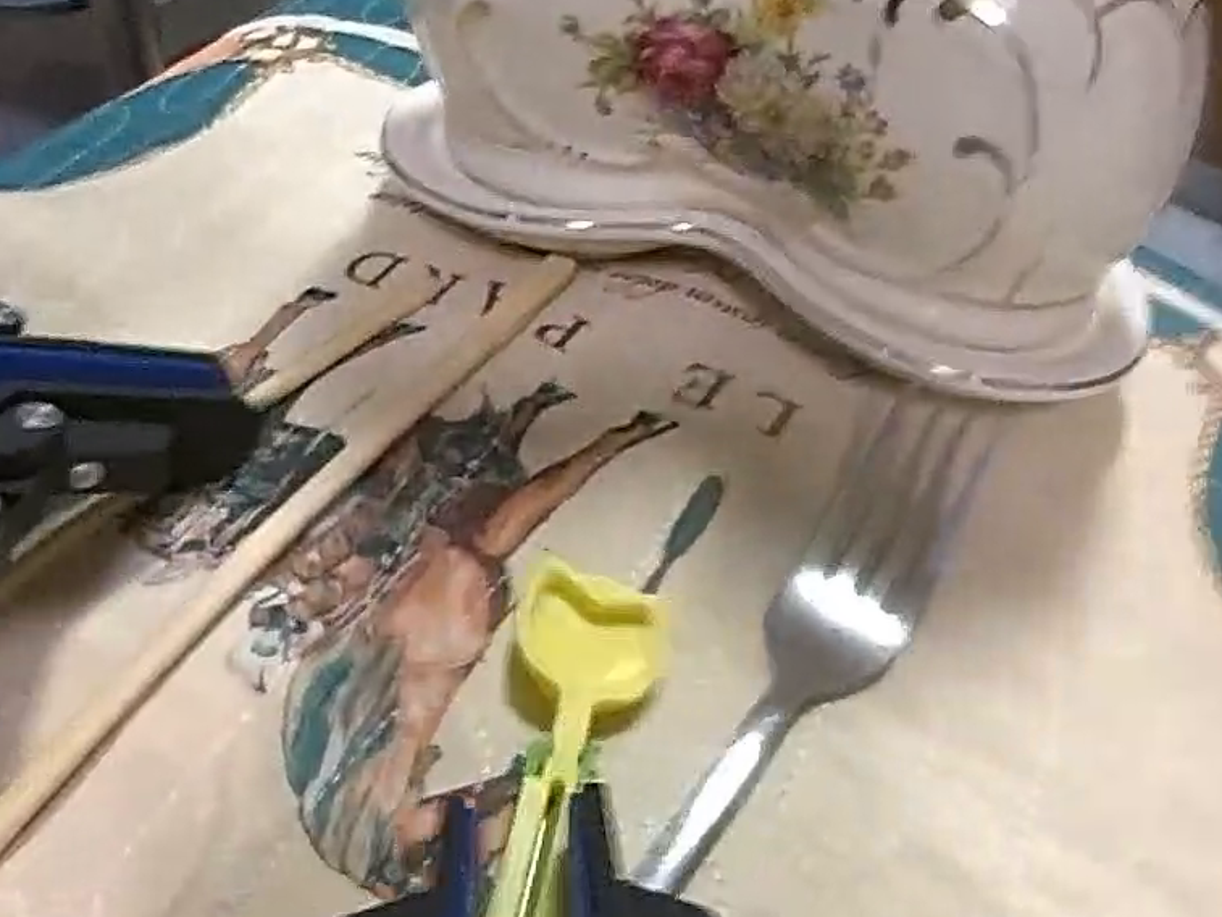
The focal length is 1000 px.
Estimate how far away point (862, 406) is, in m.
0.196
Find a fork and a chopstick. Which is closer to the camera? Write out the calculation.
Fork: at (845, 614), depth ~ 16.2 cm
Chopstick: at (396, 409), depth ~ 19.1 cm
Depths: 16.2 < 19.1
Closer: fork
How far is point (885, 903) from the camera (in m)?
0.130
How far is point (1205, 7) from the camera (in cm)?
12.3
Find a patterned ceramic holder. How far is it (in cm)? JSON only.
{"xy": [719, 2], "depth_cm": 15.1}
